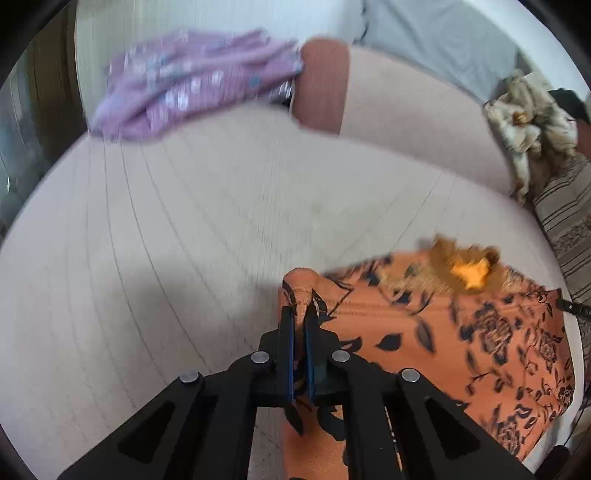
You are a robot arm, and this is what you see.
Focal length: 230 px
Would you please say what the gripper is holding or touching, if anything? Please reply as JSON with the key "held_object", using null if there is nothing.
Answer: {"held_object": "orange cloth with a dark floral print"}
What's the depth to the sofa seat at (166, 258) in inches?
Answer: 6.9 in
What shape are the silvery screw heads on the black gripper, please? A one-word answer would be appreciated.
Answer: Round
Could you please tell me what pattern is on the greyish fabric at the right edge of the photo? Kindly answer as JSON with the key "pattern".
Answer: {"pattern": "striped"}
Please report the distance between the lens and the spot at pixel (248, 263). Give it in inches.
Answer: 7.3 in
